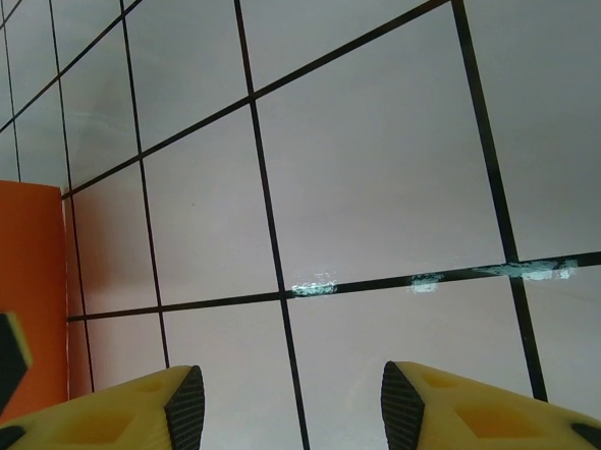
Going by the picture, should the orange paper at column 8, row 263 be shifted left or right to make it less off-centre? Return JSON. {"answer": "right"}
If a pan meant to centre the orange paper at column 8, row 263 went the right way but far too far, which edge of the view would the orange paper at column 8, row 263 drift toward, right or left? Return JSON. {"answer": "right"}
